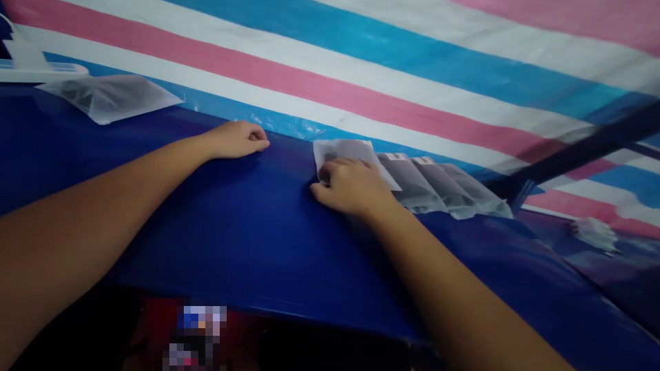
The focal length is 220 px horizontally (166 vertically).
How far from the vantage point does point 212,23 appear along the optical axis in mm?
283

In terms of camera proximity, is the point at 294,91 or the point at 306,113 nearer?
the point at 294,91

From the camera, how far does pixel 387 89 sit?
0.437m

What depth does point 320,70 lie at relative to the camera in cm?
38.4

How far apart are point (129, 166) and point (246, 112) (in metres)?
0.338

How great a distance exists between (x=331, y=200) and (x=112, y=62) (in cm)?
56.5

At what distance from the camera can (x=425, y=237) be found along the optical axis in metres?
0.288

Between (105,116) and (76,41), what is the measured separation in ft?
0.916

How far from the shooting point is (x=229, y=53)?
1.072ft

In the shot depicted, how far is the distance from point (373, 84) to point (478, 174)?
0.387 meters

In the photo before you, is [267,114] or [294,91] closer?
[294,91]

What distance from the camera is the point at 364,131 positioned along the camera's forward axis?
0.528 meters

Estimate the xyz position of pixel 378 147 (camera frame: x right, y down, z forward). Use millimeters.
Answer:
(116, -130, 579)

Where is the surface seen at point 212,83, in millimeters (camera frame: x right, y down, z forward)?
(-255, -298, 393)

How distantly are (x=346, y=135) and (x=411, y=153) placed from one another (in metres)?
0.185

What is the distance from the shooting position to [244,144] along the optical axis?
0.934 ft

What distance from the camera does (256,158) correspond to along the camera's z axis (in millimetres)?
385

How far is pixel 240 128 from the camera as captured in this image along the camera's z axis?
0.282m

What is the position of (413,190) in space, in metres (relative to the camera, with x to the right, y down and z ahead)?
(0.128, 0.005, 0.411)

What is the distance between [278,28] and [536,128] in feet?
1.877
